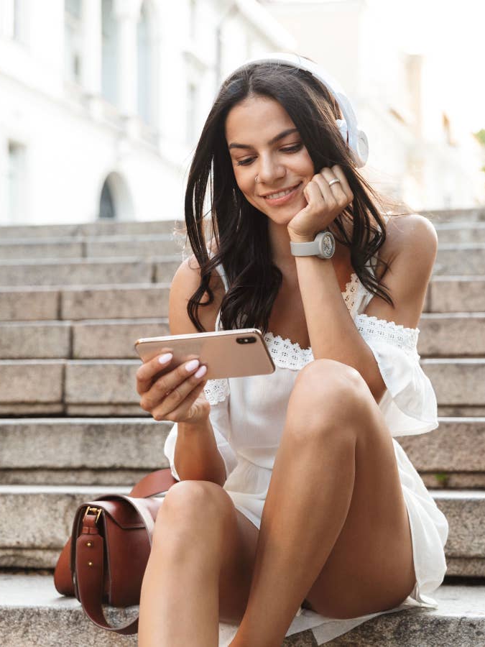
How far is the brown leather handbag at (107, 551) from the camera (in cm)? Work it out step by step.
Endpoints: (163, 469), (119, 634)
True span ≈ 38.5 cm
Apparent span = √((163 − 119)² + (634 − 469)²) = 171 px
Focal length ≈ 1010 px
Depth = focal length × true span / apparent span = 1010 × 38.5 / 171 = 227.4 cm
